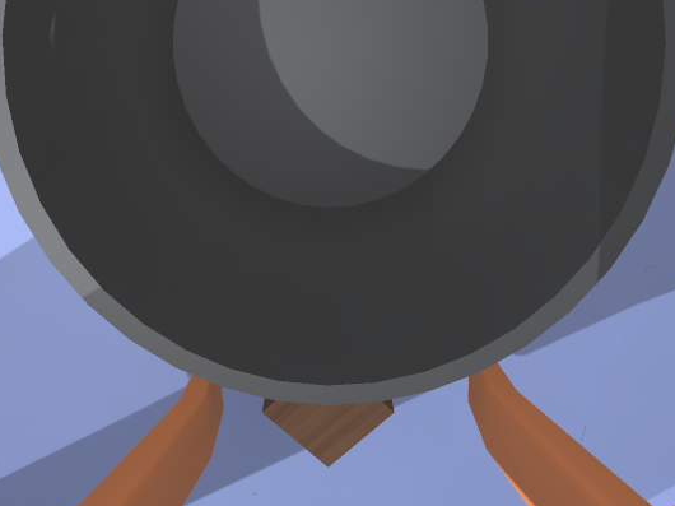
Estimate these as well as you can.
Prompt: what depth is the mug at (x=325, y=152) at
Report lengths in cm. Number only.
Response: 16.7

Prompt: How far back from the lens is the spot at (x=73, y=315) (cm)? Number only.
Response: 18.5

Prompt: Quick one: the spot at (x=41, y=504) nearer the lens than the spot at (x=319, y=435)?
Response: No

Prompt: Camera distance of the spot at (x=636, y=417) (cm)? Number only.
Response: 19.8

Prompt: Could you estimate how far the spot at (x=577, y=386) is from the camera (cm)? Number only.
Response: 19.5

